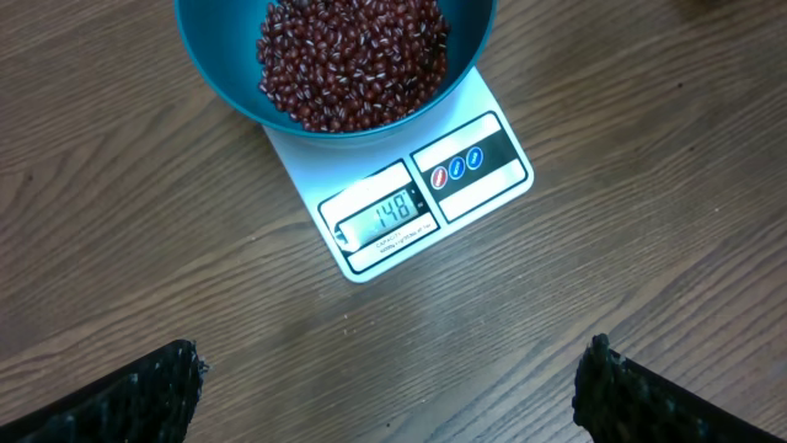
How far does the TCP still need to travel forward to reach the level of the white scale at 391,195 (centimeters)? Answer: 18.6
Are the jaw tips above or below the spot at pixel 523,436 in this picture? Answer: above
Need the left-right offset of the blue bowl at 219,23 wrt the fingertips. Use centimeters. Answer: 10.2 to the left
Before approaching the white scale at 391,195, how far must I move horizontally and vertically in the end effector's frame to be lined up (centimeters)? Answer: 0.2 to the left; 3.2 down
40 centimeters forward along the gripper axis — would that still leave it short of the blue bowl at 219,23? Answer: no
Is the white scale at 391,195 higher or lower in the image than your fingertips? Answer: higher
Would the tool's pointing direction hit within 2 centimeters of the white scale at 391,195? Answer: no
